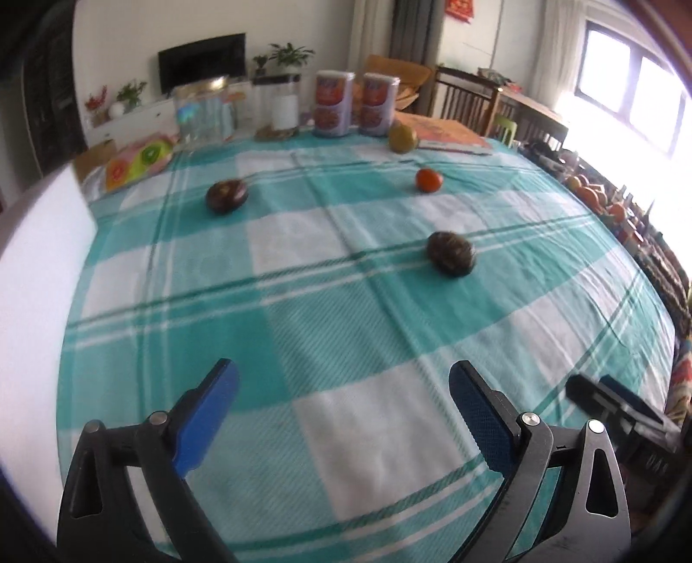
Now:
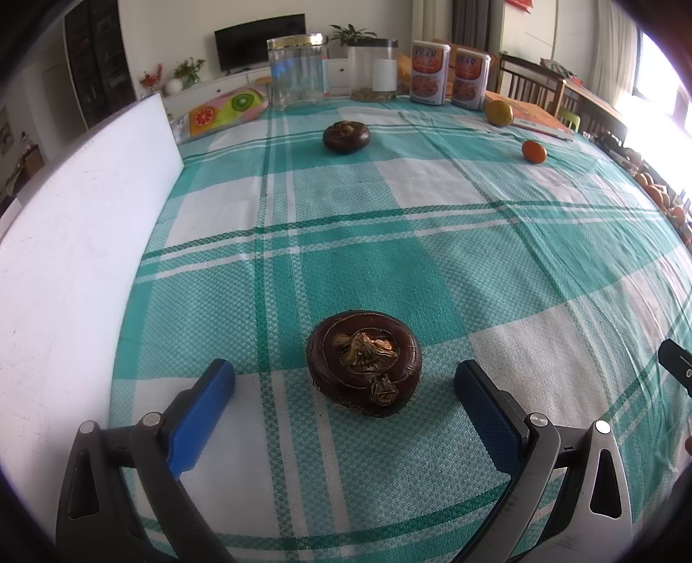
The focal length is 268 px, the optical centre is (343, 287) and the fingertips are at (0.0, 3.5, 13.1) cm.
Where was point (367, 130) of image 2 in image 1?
[246, 185]
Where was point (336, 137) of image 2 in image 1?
[214, 199]
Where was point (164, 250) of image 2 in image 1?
[80, 321]
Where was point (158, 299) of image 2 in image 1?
[78, 367]
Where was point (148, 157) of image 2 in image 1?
[63, 234]
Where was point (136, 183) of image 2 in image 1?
[54, 262]
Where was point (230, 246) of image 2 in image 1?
[123, 320]
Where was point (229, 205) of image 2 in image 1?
[124, 277]
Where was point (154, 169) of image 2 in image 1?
[67, 243]
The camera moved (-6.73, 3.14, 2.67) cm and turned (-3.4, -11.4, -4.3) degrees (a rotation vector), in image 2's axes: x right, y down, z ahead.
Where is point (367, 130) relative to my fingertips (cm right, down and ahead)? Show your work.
Match in image 1: (246, 185)
Lens distortion: too large to triangulate
Estimated depth ≈ 23.1 cm
Right of the camera ≈ 2.4 cm
Down from the camera ≈ -15.5 cm
Offset = (right, down, depth) - fingertips = (2.4, -15.5, 23.1) - (0.0, 3.5, 13.1) = (2.4, -19.0, 10.0) cm
Between the fingers? no
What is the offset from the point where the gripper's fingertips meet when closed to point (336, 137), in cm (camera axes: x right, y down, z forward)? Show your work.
Match in image 1: (214, 199)
Lens distortion: too large to triangulate
Estimated depth ≈ 22.4 cm
Right of the camera ≈ -0.6 cm
Down from the camera ≈ -14.0 cm
Offset = (right, down, depth) - fingertips = (-0.6, -14.0, 22.4) - (0.0, 3.5, 13.1) = (-0.6, -17.5, 9.3) cm
Between the fingers? no
